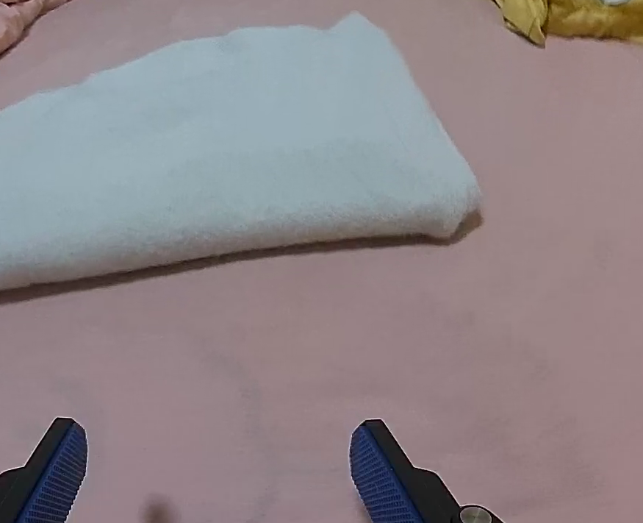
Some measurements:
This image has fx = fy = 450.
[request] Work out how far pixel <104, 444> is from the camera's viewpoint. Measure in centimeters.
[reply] 15.3 centimeters
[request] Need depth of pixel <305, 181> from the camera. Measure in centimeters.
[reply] 22.0 centimeters
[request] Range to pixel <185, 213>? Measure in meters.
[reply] 0.210 meters
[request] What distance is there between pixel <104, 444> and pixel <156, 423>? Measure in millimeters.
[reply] 24 millimeters
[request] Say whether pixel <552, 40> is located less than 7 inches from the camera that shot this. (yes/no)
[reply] no
